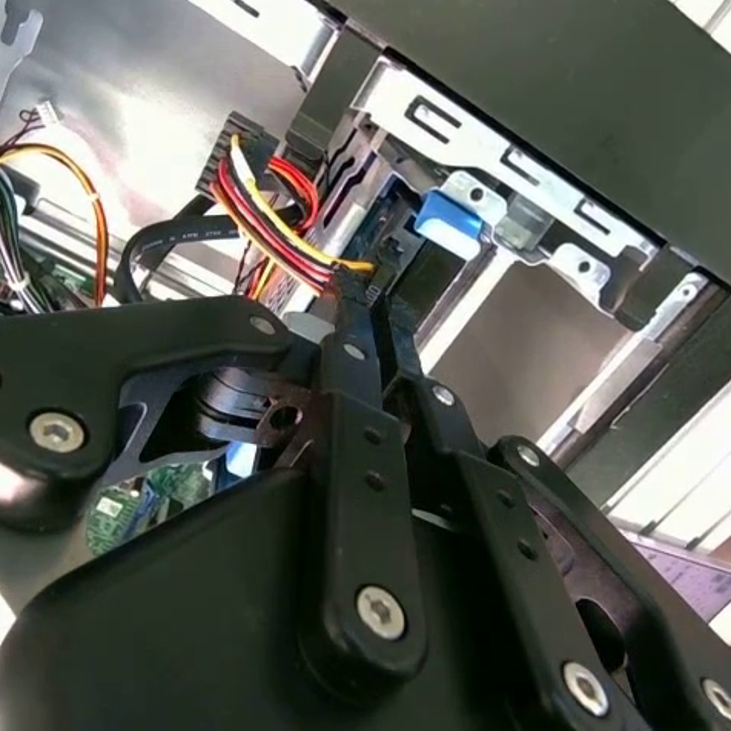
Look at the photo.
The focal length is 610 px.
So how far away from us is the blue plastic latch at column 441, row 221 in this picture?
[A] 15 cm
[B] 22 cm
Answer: [A]
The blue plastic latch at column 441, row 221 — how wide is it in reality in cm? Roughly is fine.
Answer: 1 cm
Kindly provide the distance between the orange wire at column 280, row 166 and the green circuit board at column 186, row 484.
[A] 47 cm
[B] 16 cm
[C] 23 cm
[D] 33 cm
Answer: [C]
